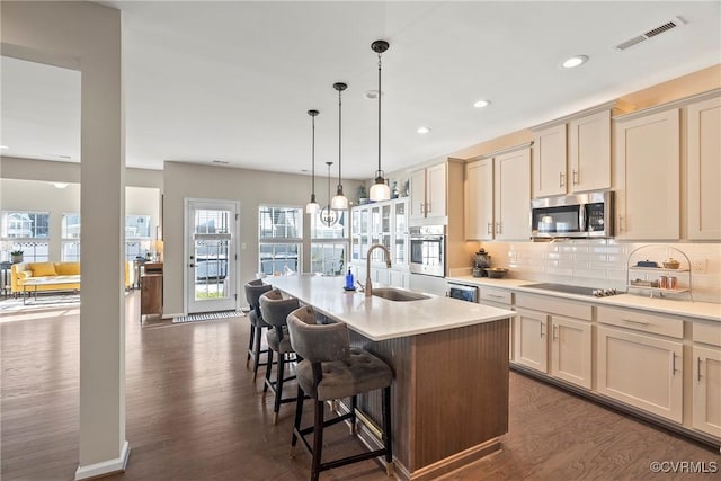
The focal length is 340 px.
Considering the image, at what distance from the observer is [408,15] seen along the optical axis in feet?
6.61

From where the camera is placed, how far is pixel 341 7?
6.39 feet

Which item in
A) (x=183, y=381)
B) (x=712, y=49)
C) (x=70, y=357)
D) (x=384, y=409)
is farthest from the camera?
(x=70, y=357)

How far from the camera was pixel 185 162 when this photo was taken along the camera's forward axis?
19.4 feet

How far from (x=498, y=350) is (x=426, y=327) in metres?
0.68

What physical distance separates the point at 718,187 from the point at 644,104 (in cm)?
102

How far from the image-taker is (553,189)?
3410mm

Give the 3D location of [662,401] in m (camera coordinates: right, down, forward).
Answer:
(2.17, 1.16, 2.45)

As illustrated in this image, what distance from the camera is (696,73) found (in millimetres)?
2674

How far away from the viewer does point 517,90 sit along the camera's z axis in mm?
3027

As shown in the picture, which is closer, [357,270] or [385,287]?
[385,287]

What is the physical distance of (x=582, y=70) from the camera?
2660 millimetres

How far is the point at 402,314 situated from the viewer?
214 cm

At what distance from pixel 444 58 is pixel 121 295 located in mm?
2672

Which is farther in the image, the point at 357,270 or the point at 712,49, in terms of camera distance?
the point at 357,270

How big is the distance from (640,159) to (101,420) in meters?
4.22

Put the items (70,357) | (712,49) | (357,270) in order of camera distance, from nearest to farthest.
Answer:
(712,49) < (70,357) < (357,270)

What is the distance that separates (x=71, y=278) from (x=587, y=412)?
368 inches

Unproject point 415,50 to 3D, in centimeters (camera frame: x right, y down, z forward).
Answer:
(38, -134, 239)

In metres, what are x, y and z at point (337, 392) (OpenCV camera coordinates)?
(-0.13, 0.83, 1.85)

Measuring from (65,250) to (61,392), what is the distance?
742 centimetres

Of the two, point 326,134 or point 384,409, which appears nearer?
point 384,409

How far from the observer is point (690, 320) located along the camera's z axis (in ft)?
7.61
